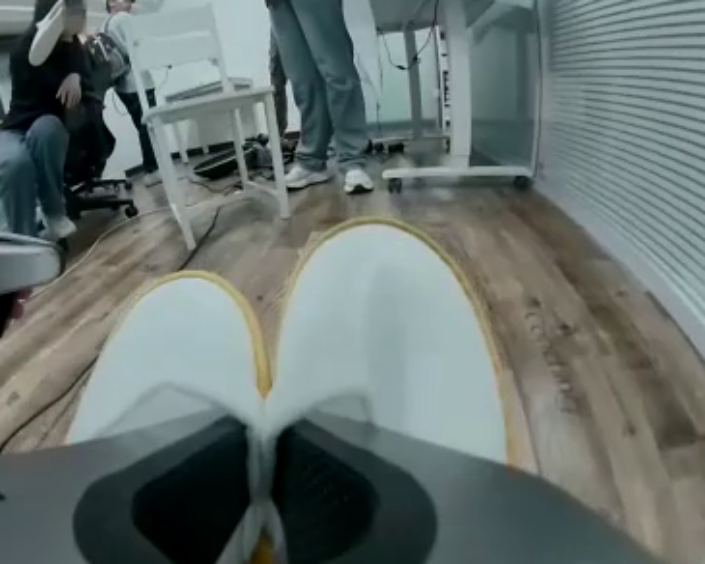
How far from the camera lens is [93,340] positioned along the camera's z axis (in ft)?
1.421

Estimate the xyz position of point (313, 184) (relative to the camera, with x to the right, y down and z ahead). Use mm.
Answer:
(-162, -440, 1267)

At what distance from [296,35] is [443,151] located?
3.721 feet

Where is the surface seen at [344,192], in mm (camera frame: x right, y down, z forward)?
(-22, -355, 1134)

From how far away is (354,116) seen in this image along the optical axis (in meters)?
1.055

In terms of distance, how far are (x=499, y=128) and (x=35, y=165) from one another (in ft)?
6.356

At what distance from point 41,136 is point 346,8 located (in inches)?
42.96

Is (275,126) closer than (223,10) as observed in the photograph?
Yes

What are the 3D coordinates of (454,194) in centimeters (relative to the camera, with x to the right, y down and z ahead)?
(37.0, -30.5, 102.6)

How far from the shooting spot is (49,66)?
20.83 inches

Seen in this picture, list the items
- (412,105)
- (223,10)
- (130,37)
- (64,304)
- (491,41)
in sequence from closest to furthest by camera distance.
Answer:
1. (64,304)
2. (130,37)
3. (491,41)
4. (412,105)
5. (223,10)

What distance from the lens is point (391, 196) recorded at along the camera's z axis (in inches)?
41.34

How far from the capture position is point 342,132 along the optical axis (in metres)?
1.092

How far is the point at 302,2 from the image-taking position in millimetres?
753

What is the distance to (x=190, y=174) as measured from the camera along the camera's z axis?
1831 mm

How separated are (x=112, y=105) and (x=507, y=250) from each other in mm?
3482

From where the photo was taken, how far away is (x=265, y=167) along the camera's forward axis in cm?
168.9

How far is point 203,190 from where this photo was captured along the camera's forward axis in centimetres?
139.6

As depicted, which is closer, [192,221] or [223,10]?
[192,221]

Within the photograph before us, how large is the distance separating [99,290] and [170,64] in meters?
0.865

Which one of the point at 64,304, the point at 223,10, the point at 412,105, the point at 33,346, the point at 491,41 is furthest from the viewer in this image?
the point at 223,10

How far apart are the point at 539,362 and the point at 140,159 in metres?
3.631

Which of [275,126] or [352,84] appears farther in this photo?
[352,84]
